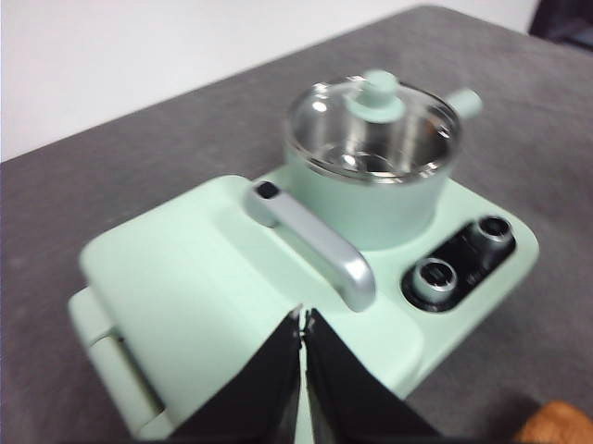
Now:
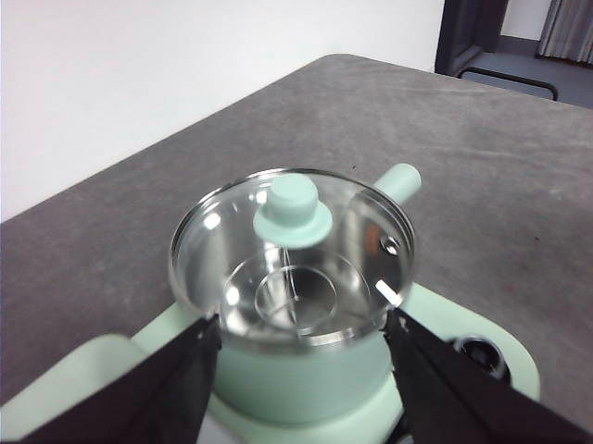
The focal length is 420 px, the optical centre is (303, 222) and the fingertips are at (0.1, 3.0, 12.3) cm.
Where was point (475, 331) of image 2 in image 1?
[496, 213]
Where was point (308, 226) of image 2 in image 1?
[386, 109]
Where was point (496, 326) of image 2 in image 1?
[514, 217]
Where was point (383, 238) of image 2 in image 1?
[437, 127]
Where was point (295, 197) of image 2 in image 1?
[382, 85]
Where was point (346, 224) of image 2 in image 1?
[408, 127]
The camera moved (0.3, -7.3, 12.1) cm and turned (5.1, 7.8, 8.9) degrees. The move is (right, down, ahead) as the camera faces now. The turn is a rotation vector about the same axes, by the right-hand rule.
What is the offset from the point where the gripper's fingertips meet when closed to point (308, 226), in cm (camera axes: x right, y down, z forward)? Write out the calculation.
Same point in image 1: (386, 109)
Lens distortion: small
Corrected for the turn = (386, 109) rotated by (-5.1, -7.8, -8.9) degrees = (312, 143)
Disparity in y = 143 - 226 = -83 px
Pixels from centre = 143 - 222 = -79 px
Depth = (focal length · move down - pixels from centre · move ahead) / disparity = (420 · (-7.3) - (-79) · 12.1) / (-83) = (-3066 - (-955.9)) / (-83) = -2110.1 / (-83) = 25.4 cm
Right of the camera = (x - centre x) · depth / focal length = (308 - 303) · 25.4 / 420 = 0.3 cm
Down from the camera = (y - centre y) · depth / focal length = (226 - 222) · 25.4 / 420 = 0.2 cm
From the fingertips = (right, down, depth) - fingertips = (0.3, 0.2, 25.4) - (0.1, 3.0, 12.3) = (0.2, -2.8, 13.1) cm
Is that point where the fingertips would close? no
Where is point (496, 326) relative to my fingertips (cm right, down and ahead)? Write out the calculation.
Same point in image 1: (514, 217)
Lens distortion: small
Corrected for the turn = (514, 217) rotated by (-5.1, -7.8, -8.9) degrees = (446, 227)
Disparity in y = 227 - 326 = -99 px
Pixels from centre = 227 - 222 = 5 px
Depth = (focal length · move down - pixels from centre · move ahead) / disparity = (420 · (-7.3) - 5 · 12.1) / (-99) = (-3066 - 60.5) / (-99) = -3126.5 / (-99) = 31.6 cm
Right of the camera = (x - centre x) · depth / focal length = (496 - 303) · 31.6 / 420 = 14.5 cm
Down from the camera = (y - centre y) · depth / focal length = (326 - 222) · 31.6 / 420 = 7.8 cm
From the fingertips = (right, down, depth) - fingertips = (14.5, 7.8, 31.6) - (0.1, 3.0, 12.3) = (14.4, 4.8, 19.3) cm
Is that point where the fingertips would close? no
